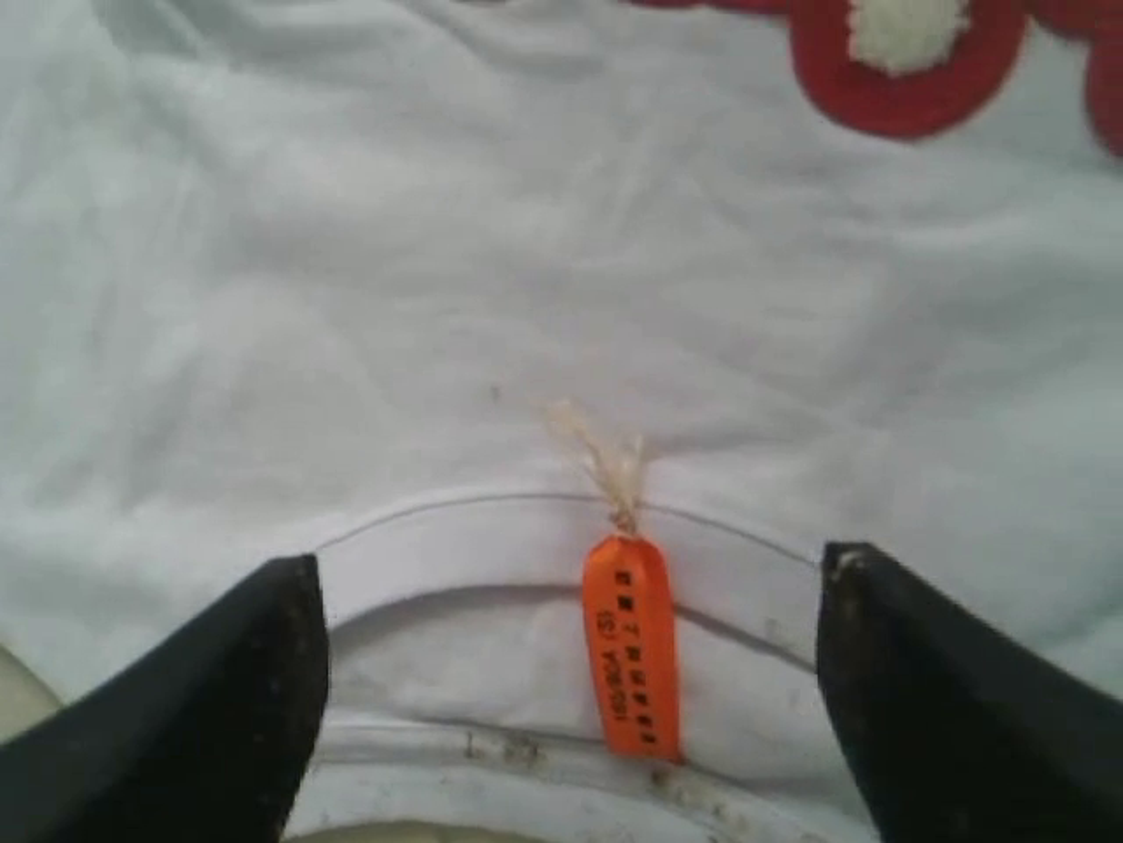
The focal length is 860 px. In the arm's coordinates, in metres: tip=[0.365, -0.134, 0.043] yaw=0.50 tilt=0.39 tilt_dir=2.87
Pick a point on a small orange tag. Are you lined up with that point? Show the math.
Small orange tag: at (632, 647)
Where the gripper would land: (645, 516)
Offset right in the picture ≈ 0.000 m
Offset up in the picture ≈ -0.024 m
Picture right, in the arm's axes = (cos(yaw), sin(yaw)) = (cos(0.50), sin(0.50)) = (0.878, 0.479)
Picture up, in the arm's axes = (-sin(yaw), cos(yaw)) = (-0.479, 0.878)
Move = offset right × picture right + offset up × picture up = 0.000 × (0.878, 0.479) + (-0.024) × (-0.479, 0.878) = (0.011, -0.021) m
New position = tip + move = (0.365, -0.134) + (0.011, -0.021) = (0.376, -0.155) m
Distance to move = √(0.011² + (-0.021)²) = 0.024 m
Lined up (within 0.02 m)? 0.024 ≥ 0.02, so no
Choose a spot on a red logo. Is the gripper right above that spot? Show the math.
Red logo: at (906, 62)
Where the gripper would land: (645, 516)
Offset right in the picture ≈ 0.046 m
Offset up in the picture ≈ 0.086 m
Picture right, in the arm's axes = (cos(yaw), sin(yaw)) = (cos(0.50), sin(0.50)) = (0.878, 0.479)
Picture up, in the arm's axes = (-sin(yaw), cos(yaw)) = (-0.479, 0.878)
Move = offset right × picture right + offset up × picture up = 0.046 × (0.878, 0.479) + 0.086 × (-0.479, 0.878) = (-0.001, 0.098) m
New position = tip + move = (0.365, -0.134) + (-0.001, 0.098) = (0.364, -0.036) m
Distance to move = √((-0.001)² + 0.098²) = 0.098 m
Lined up (within 0.02 m)? 0.098 ≥ 0.02, so no
